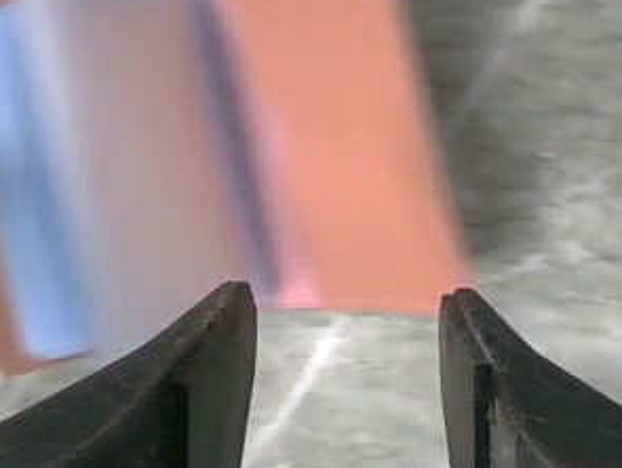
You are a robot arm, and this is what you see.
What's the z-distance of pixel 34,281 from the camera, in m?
The depth is 0.228 m.
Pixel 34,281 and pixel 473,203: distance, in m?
Approximately 0.120 m.
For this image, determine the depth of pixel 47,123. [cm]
Pixel 47,123 sits about 21.3 cm away.
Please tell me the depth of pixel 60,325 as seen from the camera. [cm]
Its depth is about 22.9 cm.
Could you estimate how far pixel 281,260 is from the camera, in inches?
About 9.3 in.
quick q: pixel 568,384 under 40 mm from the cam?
No
